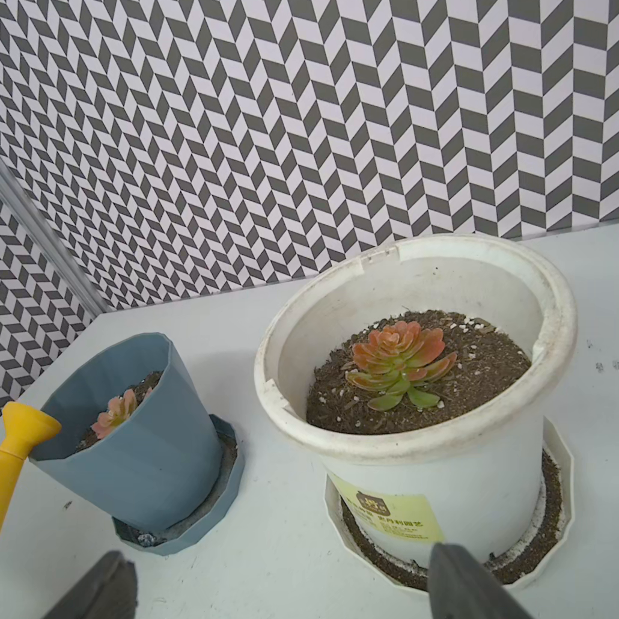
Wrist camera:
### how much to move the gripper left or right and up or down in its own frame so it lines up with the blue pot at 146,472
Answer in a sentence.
Aligning the claw with the blue pot at 146,472 in the gripper frame takes 0.081 metres left and 0.135 metres down.

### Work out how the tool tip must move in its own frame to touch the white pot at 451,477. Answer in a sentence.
You'd move 0.087 metres right, 0.048 metres down and 0.072 metres forward.

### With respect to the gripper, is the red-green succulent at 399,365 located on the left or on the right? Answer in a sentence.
The answer is right.

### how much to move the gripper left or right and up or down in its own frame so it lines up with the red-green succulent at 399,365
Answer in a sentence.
Go 0.085 metres right and 0.037 metres down.

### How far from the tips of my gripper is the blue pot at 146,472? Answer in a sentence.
That's about 0.224 metres.

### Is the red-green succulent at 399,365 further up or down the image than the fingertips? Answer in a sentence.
In the image, the red-green succulent at 399,365 appears further up.

